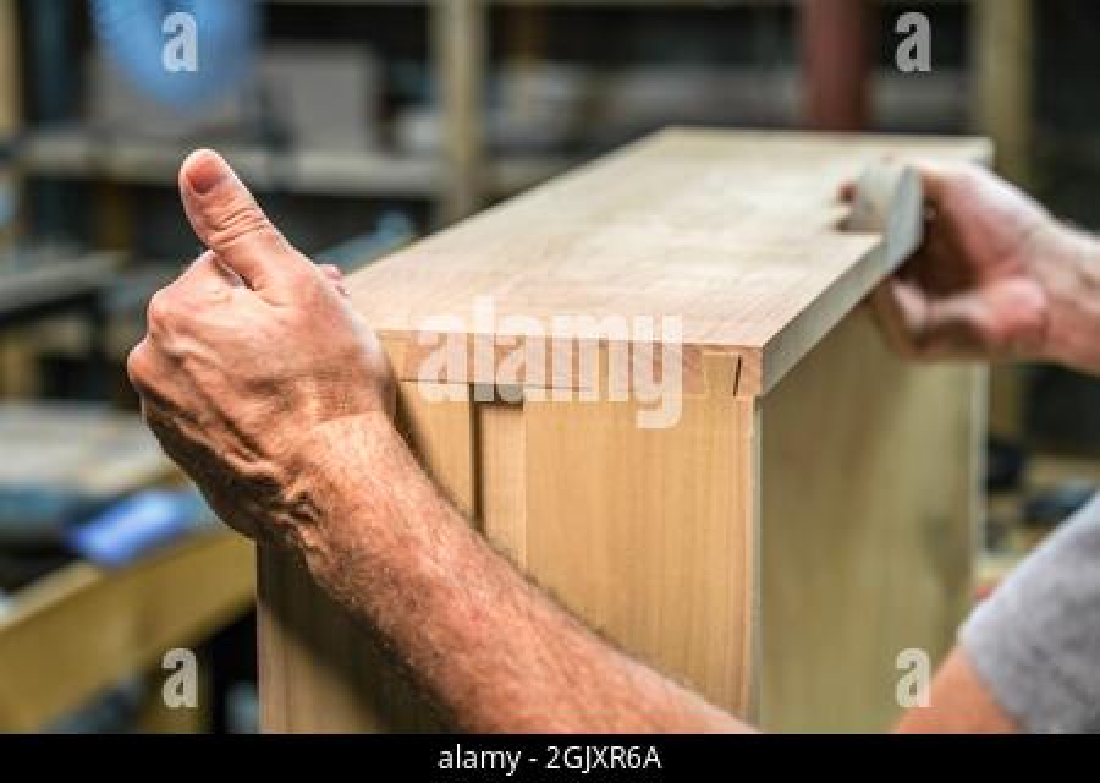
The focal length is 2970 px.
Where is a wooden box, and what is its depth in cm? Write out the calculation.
Position in the image: (685, 473)
Endpoints: (265, 556), (983, 385)
Apparent size = sqrt((983 - 265)^2 + (556 - 385)^2) = 738 px
Real size: about 36.7 cm
Distance = focal length * real size / apparent size = 2970 * 36.7 / 738 = 147.7 cm
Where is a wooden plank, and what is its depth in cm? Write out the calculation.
Position in the image: (658, 248)
Endpoints: (355, 297), (986, 155)
Apparent size = sqrt((986 - 355)^2 + (297 - 155)^2) = 647 px
Real size: about 34.1 cm
Distance = focal length * real size / apparent size = 2970 * 34.1 / 647 = 156.5 cm
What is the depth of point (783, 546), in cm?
174.5
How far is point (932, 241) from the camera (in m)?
1.933
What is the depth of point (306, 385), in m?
1.400
